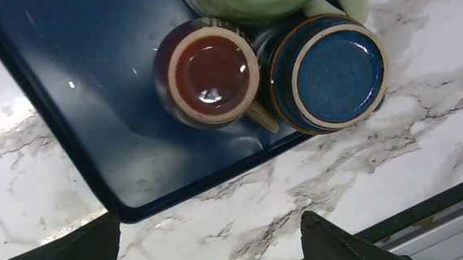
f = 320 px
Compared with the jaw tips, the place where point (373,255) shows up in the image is lower.
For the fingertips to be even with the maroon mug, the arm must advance 1.9 inches.
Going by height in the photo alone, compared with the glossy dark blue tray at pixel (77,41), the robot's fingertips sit lower.
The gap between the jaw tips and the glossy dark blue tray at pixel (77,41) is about 6.1 inches.
